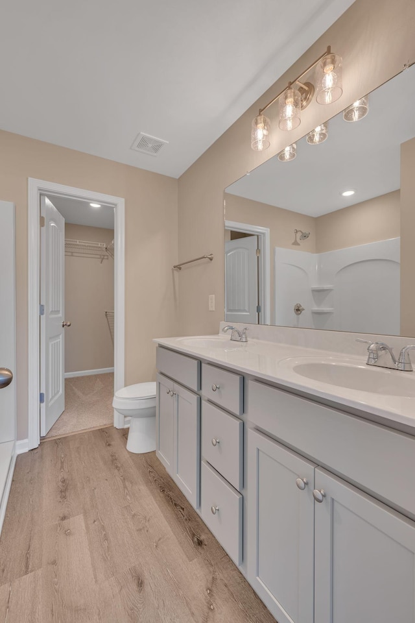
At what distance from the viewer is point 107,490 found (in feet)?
5.39

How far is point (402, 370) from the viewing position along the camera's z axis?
0.93 meters

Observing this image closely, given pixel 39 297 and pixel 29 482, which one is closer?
pixel 29 482

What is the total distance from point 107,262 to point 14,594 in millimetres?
4126

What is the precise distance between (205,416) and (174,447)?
1.52ft

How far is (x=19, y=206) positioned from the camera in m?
2.11

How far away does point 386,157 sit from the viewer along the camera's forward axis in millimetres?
1142

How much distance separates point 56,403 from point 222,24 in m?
3.01

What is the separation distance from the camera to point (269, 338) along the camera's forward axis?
169 centimetres

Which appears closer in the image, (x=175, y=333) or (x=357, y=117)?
(x=357, y=117)

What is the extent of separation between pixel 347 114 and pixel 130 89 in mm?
1309

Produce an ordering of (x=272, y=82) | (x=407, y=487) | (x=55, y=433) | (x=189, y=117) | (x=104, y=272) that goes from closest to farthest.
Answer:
(x=407, y=487)
(x=272, y=82)
(x=189, y=117)
(x=55, y=433)
(x=104, y=272)

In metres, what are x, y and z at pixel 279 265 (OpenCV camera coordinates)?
(0.43, -0.28, 1.67)

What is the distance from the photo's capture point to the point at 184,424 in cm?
148

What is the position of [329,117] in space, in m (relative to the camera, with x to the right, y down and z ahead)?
(0.60, -0.95, 1.35)

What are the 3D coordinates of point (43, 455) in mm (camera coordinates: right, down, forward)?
(-1220, 1075, 2049)

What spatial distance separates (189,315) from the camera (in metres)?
2.66

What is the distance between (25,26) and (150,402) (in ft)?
7.30

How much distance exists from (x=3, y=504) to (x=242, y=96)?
2763mm

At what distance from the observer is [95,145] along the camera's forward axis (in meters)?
2.26

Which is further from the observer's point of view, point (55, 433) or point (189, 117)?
point (55, 433)

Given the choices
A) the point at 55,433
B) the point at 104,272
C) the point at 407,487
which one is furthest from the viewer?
the point at 104,272

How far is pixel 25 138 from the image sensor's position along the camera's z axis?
213cm
